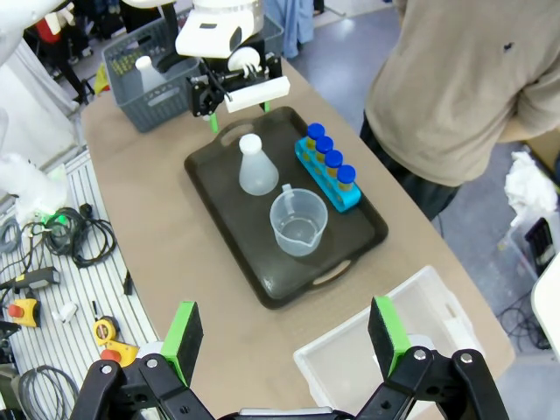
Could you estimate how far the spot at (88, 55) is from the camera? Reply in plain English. The spot at (88, 55) lies at roughly 223.4 cm from the camera.
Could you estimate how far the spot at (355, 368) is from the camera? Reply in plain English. The spot at (355, 368) lies at roughly 53.3 cm from the camera.
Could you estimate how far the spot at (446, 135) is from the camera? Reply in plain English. The spot at (446, 135) lies at roughly 57.9 cm from the camera.
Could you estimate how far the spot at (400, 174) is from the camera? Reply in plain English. The spot at (400, 174) lies at roughly 80.0 cm from the camera.
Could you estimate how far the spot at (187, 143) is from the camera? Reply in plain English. The spot at (187, 143) lies at roughly 73.4 cm from the camera.
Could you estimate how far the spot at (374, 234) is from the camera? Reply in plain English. The spot at (374, 234) lies at roughly 61.9 cm from the camera.
